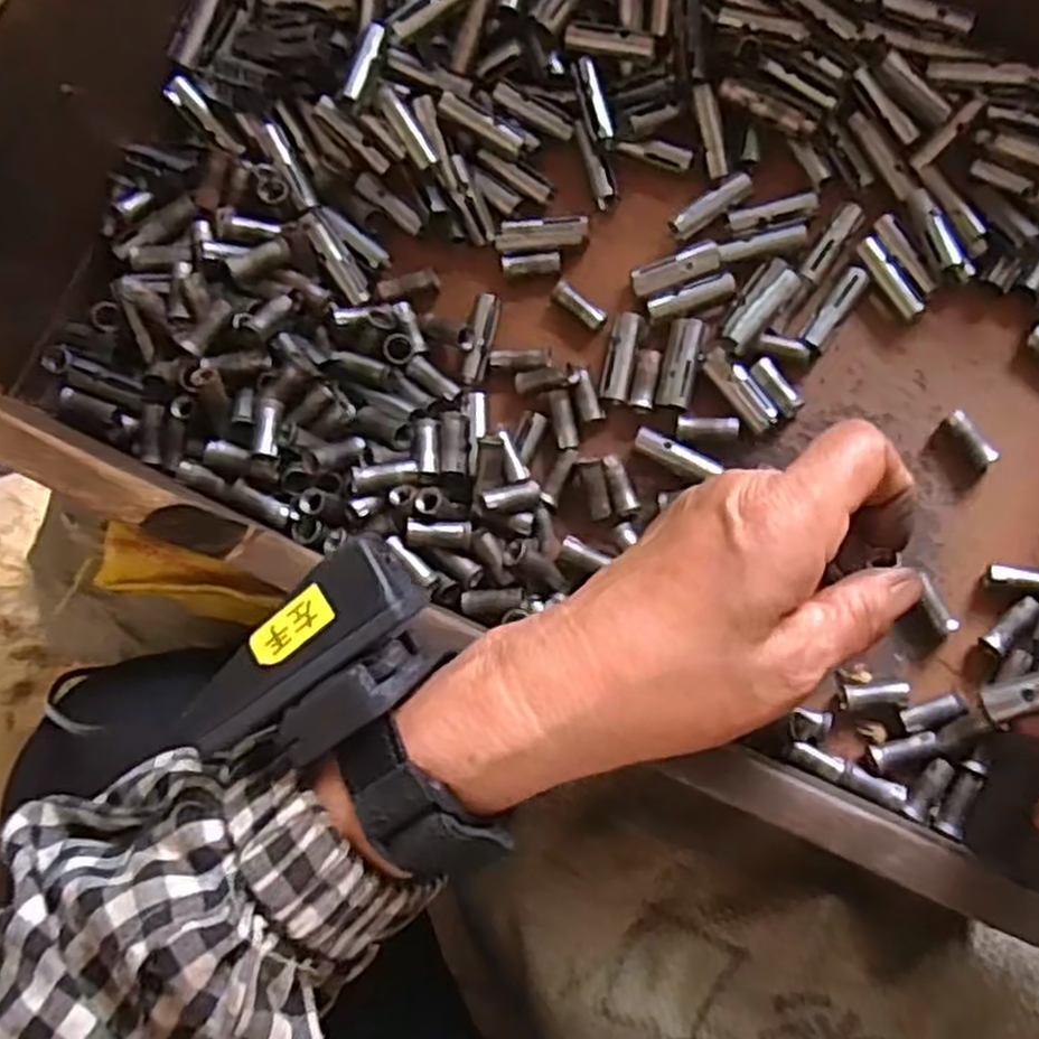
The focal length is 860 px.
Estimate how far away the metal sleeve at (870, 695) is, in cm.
33.1
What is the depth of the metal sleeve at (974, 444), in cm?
34.1
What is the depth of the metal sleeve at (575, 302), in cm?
36.1
